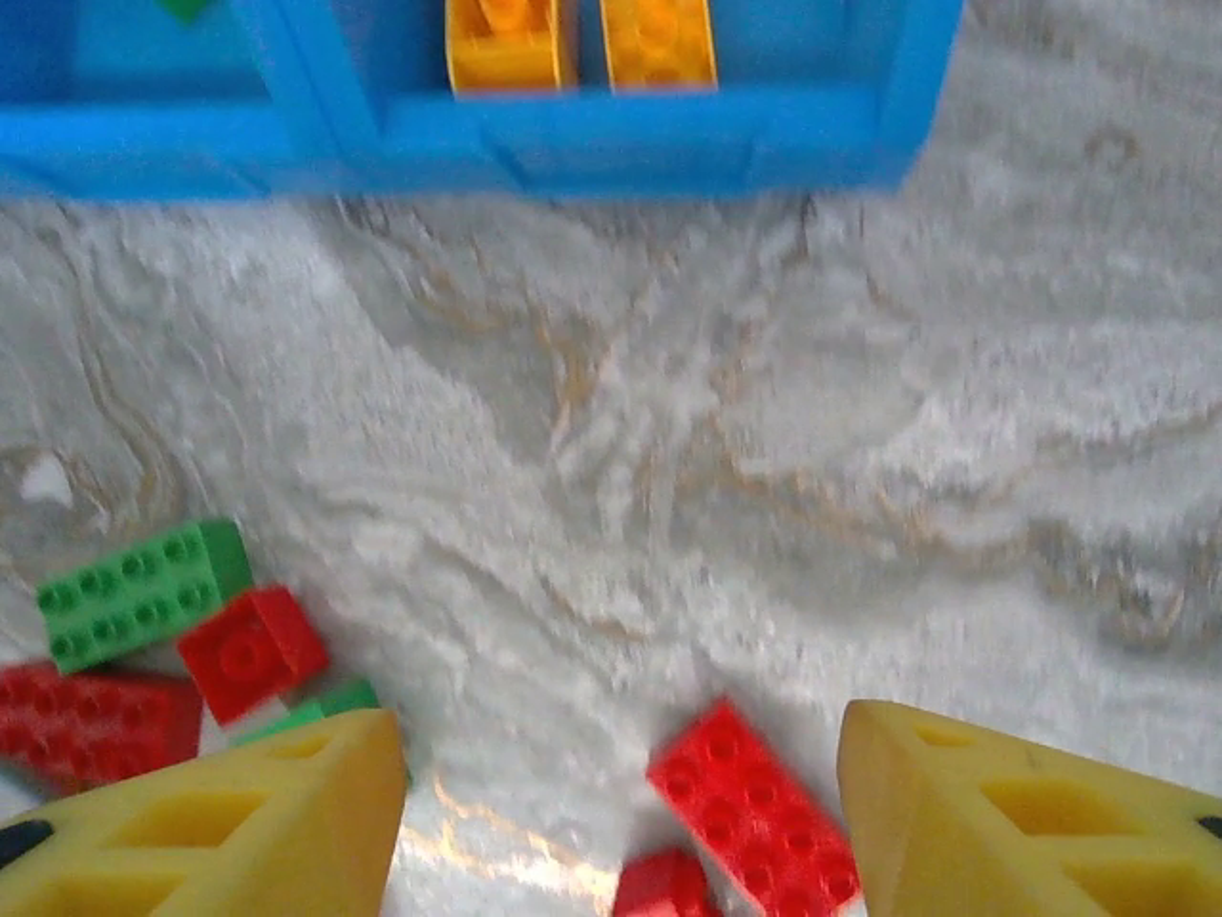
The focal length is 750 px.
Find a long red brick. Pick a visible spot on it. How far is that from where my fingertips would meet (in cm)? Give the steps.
Where the fingertips would meet: at (622, 741), depth ≈ 9.3 cm
Long red brick: at (757, 805), depth ≈ 20.8 cm
Ahead = object depth - fingertip depth = 20.8 - 9.3 = 11.5 cm
Right of the fingertips ≈ 3.9 cm
Down from the fingertips ≈ 6.2 cm
Straight-line distance = sqrt(ahead^2 + right^2 + down^2) = sqrt(11.5^2 + 3.9^2 + 6.2^2) = 13.6 cm
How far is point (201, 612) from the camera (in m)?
0.238
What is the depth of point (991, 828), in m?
0.061
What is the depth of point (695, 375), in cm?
23.9
